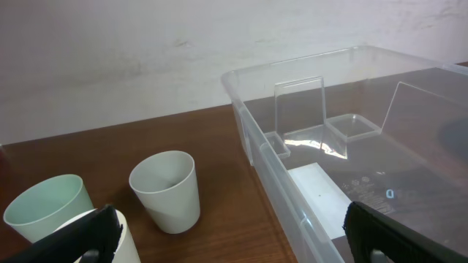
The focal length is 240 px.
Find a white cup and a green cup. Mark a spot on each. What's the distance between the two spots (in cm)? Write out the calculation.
White cup: pixel (163, 175), depth ≈ 32.1 cm
Green cup: pixel (55, 200), depth ≈ 30.2 cm
Offset in the image plane ≈ 13.7 cm
Depth offset = 32.1 - 30.2 = 1.9 cm
Distance = √(offset in the image plane² + depth offset²) = √(13.7² + 1.9²) = 13.8 cm
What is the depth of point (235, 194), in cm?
34.7
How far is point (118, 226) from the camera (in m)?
0.097
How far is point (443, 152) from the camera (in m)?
0.322
